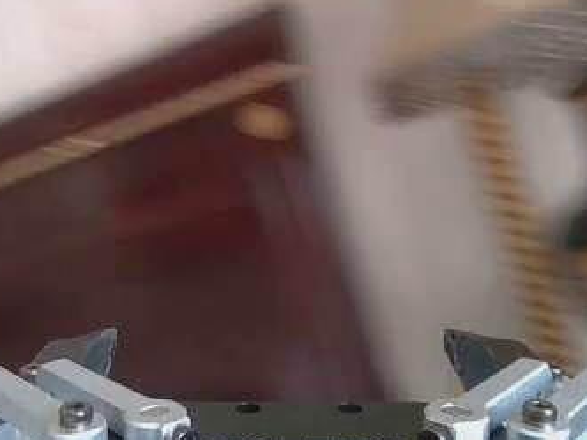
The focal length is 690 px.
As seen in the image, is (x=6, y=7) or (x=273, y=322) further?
(x=6, y=7)

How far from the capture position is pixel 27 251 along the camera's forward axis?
102.0cm

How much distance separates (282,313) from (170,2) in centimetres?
48.2

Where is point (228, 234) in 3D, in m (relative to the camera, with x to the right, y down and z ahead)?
(-0.086, 0.018, 0.922)

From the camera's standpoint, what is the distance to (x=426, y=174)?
95.3cm

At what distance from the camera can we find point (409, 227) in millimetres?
966

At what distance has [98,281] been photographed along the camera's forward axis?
39.06 inches

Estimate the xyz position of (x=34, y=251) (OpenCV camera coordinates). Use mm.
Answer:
(-386, 47, 1015)

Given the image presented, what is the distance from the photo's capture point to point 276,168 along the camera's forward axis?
0.90 meters

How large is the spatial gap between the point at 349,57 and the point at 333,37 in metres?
0.04

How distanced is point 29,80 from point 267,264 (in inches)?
20.02

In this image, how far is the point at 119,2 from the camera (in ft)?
3.36

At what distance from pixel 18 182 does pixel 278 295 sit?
17.25 inches

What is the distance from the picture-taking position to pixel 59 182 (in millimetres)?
1002

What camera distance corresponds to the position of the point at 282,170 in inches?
35.30

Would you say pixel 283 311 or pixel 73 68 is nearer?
pixel 283 311

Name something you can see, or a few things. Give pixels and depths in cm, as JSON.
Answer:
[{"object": "dark headboard", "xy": [45, 267], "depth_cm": 101.1}]
